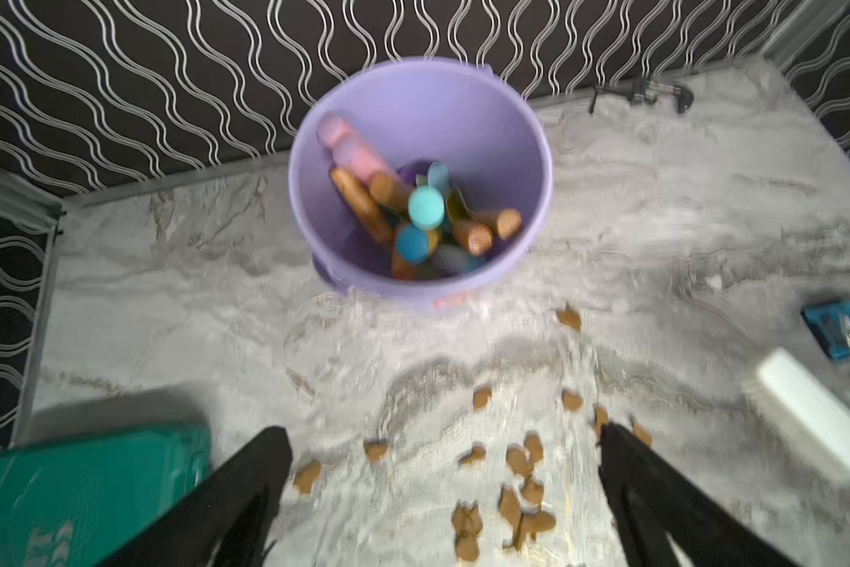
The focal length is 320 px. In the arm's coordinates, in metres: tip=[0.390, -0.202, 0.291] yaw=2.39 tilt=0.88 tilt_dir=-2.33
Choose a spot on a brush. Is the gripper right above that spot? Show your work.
Brush: at (828, 436)
Spot straight below the gripper: (446, 423)
Gap right in the picture ≈ 0.257 m
Gap up in the picture ≈ -0.007 m
Picture right, in the arm's axes = (cos(yaw), sin(yaw)) = (cos(2.39), sin(2.39)) = (-0.731, 0.683)
Picture up, in the arm's axes = (-sin(yaw), cos(yaw)) = (-0.683, -0.731)
Move = gap right × picture right + gap up × picture up = 0.257 × (-0.731, 0.683) + (-0.007) × (-0.683, -0.731) = (-0.183, 0.181) m
Goal = tip + move = (0.390, -0.202) + (-0.183, 0.181) = (0.207, -0.021) m
Distance to move = √((-0.183)² + 0.181²) = 0.257 m
Lined up (within 0.02 m)? 0.257 ≥ 0.02, so no
